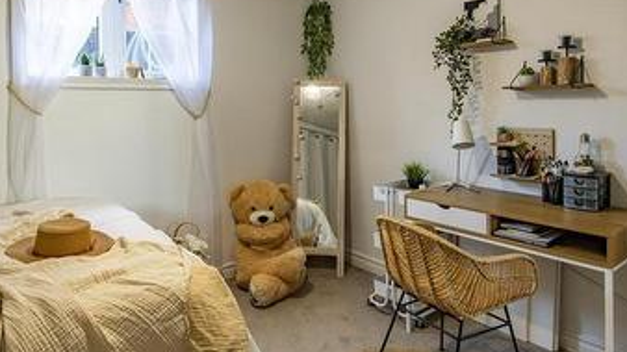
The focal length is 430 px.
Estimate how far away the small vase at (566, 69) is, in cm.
219.3
